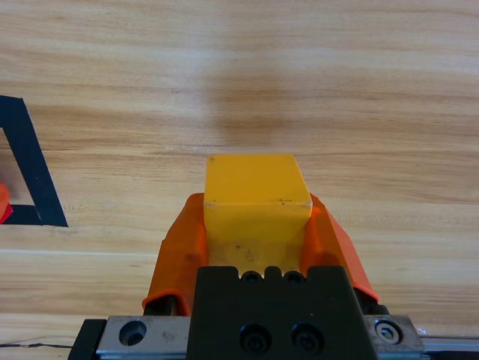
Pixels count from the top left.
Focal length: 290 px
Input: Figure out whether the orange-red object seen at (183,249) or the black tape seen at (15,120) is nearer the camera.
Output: The orange-red object
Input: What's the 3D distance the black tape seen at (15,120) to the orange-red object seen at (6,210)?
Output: 6.7 centimetres
